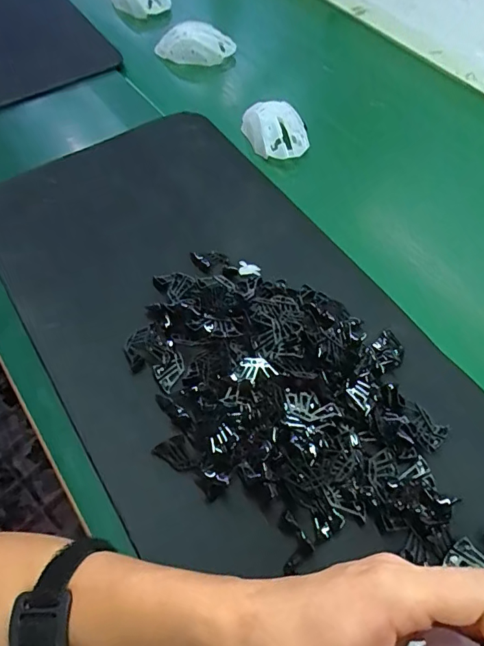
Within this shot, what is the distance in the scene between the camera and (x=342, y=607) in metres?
0.190

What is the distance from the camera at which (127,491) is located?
34.4 centimetres

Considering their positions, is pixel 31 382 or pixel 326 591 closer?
pixel 326 591

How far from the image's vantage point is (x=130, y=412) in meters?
0.370

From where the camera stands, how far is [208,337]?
394mm

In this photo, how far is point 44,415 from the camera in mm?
376

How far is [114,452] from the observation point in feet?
1.167

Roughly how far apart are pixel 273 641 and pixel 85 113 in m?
0.631

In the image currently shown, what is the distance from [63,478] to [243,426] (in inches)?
5.88

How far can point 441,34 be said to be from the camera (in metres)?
0.760

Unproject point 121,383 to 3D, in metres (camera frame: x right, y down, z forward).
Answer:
(-0.102, 0.052, 0.382)

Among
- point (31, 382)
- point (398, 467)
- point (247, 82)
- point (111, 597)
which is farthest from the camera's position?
point (247, 82)

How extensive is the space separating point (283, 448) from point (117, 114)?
0.527 m

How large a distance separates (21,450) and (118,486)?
620 mm

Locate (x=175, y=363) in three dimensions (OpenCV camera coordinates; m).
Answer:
(-0.058, 0.035, 0.387)

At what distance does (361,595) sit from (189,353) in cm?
23.9

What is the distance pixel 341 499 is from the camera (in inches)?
12.91

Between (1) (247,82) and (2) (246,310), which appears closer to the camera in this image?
(2) (246,310)

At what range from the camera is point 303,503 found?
32.7 centimetres

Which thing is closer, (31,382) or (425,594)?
(425,594)

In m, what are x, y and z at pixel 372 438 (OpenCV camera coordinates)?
(0.102, 0.090, 0.351)

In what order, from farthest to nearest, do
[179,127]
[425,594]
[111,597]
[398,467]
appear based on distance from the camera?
[179,127], [398,467], [111,597], [425,594]

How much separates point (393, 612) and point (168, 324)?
0.276 metres
